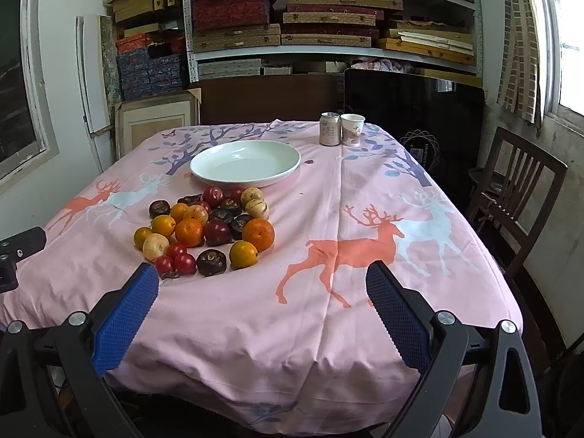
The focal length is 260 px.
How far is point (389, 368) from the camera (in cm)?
18.4
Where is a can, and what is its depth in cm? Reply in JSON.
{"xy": [330, 122], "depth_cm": 70.3}
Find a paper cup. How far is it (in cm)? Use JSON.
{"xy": [351, 122], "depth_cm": 68.0}
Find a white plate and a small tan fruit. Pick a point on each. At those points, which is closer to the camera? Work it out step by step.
White plate: pixel (246, 164), depth ≈ 63.9 cm
Small tan fruit: pixel (258, 209), depth ≈ 42.2 cm
Compare the depths: 42.2 < 63.9
Closer: small tan fruit
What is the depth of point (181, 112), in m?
1.496
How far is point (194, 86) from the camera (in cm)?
148.4
